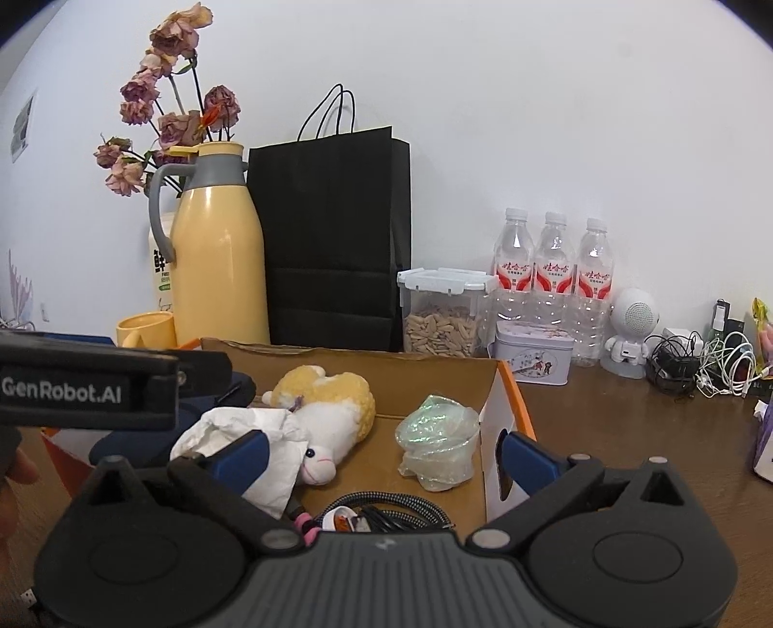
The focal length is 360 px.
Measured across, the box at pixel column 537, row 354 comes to 74 mm.
